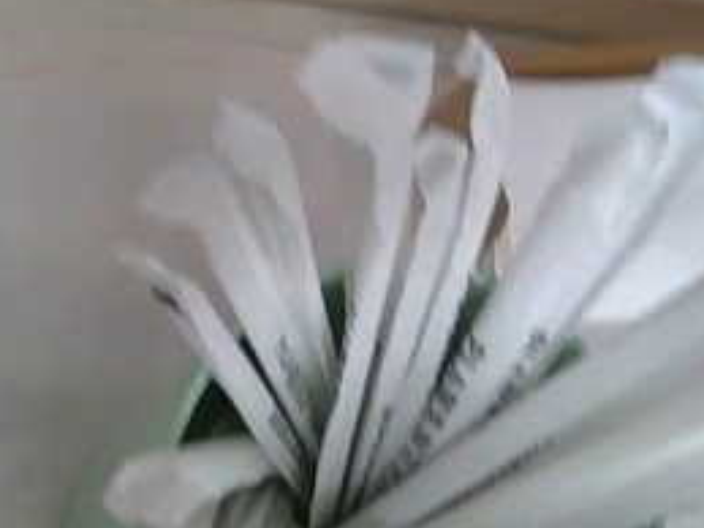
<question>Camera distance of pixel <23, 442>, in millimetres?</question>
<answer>About 327 mm.</answer>
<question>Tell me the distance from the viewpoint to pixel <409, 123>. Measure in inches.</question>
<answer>About 6.4 in.</answer>
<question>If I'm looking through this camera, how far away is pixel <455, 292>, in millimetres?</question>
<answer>About 194 mm.</answer>
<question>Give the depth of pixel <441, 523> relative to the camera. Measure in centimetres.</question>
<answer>About 22.8 cm.</answer>
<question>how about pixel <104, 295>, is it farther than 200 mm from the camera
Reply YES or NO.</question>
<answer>YES.</answer>
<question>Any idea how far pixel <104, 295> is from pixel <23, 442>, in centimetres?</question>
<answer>About 5.4 cm.</answer>
